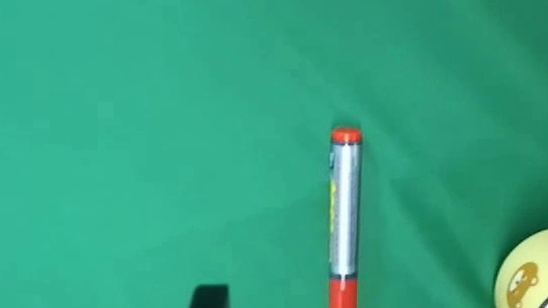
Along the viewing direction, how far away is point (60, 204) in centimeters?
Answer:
45.9
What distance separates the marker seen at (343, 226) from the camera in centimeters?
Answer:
44.7
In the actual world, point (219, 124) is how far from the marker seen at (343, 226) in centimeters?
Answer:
9.7
